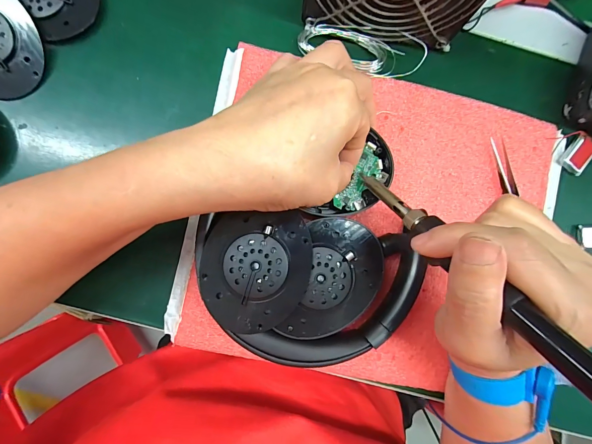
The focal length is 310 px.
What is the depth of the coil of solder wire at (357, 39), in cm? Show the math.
Edge pixels: (297, 42), (424, 60)
Physical size ≈ 10.2 cm
Size in pixels = √((424 - 297)² + (60 - 42)²) = 128 px
Depth = focal length × physical size / size in pixels = 310 × 10.2 / 128 = 24.7 cm
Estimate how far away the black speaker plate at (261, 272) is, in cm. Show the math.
Edge pixels: (254, 211), (254, 333)
Physical size ≈ 7.9 cm
Size in pixels = 333 - 211 = 122 px
Depth = focal length × physical size / size in pixels = 310 × 7.9 / 122 = 20.1 cm
